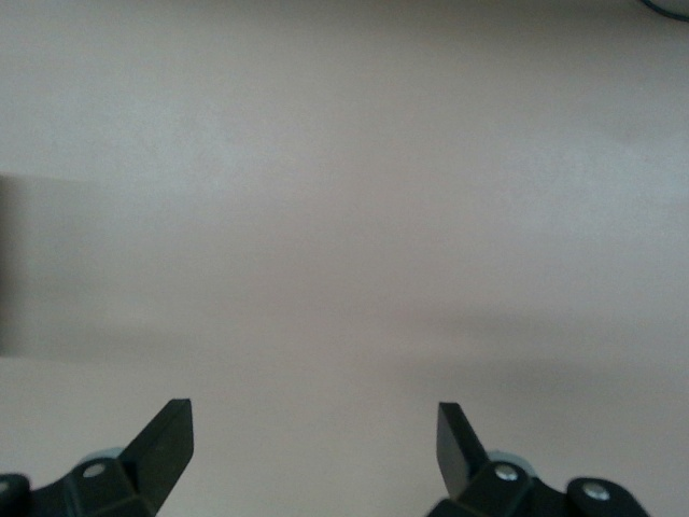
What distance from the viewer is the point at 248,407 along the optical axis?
59.2 centimetres

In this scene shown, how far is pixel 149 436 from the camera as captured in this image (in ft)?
0.398

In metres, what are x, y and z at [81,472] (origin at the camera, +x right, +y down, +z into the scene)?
(-0.068, 0.055, 0.106)

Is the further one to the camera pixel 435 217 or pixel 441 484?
pixel 441 484

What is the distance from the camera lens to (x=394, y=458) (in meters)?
0.597

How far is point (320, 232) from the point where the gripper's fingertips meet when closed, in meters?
0.415

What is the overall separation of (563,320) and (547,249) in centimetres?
10.2

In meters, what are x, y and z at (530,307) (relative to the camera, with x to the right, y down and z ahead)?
(0.253, 0.065, 0.573)

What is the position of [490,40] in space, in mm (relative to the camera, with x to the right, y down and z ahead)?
(187, -286, 539)

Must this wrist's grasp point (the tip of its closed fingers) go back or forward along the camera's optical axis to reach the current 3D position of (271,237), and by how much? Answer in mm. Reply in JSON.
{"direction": "forward", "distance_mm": 404}

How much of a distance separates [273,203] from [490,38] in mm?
356

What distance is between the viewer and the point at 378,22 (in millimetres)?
538

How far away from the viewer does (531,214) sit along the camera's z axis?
0.560m

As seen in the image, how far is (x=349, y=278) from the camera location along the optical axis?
0.572 metres

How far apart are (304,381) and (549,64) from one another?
540 millimetres

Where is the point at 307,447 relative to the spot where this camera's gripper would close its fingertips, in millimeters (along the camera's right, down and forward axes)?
(-47, 210, 433)

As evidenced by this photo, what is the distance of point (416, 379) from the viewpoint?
585 mm

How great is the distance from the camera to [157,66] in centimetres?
54.7

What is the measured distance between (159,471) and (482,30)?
0.597m

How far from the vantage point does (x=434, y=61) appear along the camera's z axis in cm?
54.2

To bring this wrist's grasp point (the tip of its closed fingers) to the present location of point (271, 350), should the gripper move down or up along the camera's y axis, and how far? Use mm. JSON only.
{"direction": "down", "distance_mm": 67}

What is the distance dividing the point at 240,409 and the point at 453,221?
1.309 ft

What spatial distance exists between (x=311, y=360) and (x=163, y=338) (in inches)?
8.32
